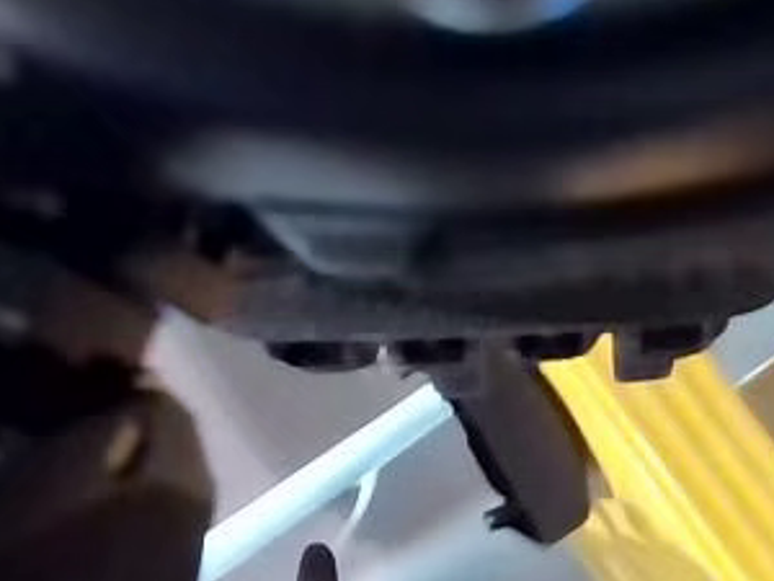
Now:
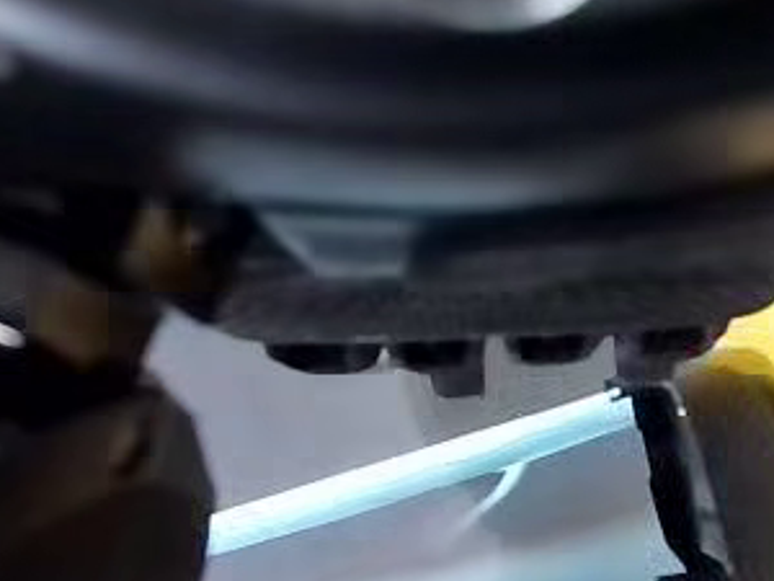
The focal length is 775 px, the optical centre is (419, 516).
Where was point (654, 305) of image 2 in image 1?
on the gripper
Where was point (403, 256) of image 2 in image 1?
on the gripper
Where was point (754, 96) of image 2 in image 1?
on the gripper
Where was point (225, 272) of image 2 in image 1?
on the gripper
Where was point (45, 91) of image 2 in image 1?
on the gripper
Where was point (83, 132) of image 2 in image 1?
on the gripper
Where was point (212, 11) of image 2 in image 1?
on the gripper
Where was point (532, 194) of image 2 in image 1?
on the gripper
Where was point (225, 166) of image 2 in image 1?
on the gripper
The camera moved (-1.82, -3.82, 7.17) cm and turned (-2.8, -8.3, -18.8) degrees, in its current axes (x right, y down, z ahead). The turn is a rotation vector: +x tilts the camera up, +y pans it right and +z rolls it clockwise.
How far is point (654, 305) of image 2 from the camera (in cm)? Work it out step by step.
Same point in image 1: it moves with the camera, so can't triangulate
Depth by eye ≈ 7.0 cm
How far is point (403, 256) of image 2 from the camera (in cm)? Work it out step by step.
Same point in image 1: it moves with the camera, so can't triangulate
Depth by eye ≈ 6.0 cm
